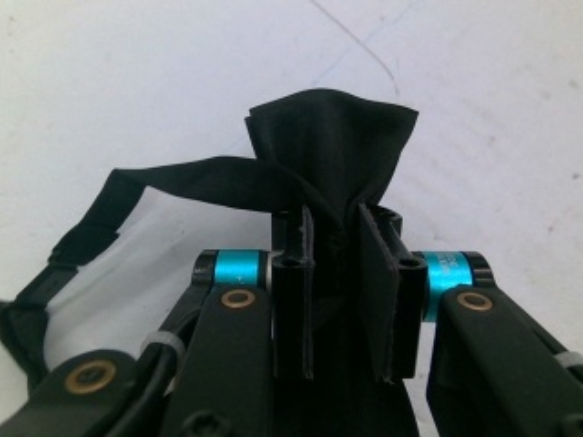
Distance of the black strap @ (92, 226) from the lens?
About 14.2 cm.
Any idea how far point (356, 77) is from the black strap @ (92, 226)?
Close to 12.1 cm.
Work out how far point (299, 270) is from point (135, 270).
Best guess: 8.5 cm.
depth from camera for point (356, 77)
16.8 cm from the camera.
I'm checking: point (345, 46) further than 30 cm from the camera?
Nope.
